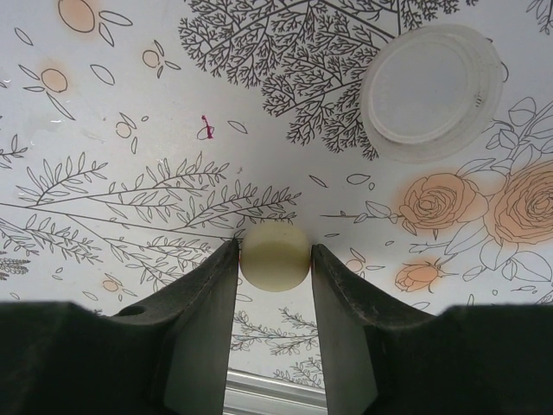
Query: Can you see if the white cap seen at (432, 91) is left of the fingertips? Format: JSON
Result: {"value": false}
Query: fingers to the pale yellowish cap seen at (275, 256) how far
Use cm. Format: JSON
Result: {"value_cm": 1.2}
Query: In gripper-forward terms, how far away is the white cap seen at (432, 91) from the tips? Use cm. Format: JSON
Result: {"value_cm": 2.0}
